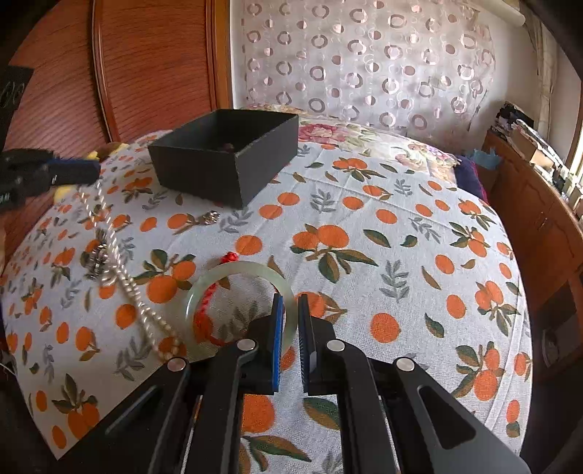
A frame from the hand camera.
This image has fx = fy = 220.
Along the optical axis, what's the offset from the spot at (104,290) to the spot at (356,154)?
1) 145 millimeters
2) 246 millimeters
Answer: 1
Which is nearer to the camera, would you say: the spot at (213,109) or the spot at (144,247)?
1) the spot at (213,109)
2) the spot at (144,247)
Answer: 2
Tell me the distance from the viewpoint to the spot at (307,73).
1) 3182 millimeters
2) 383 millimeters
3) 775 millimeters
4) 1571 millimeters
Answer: 4
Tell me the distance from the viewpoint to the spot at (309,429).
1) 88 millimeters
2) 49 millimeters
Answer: 1
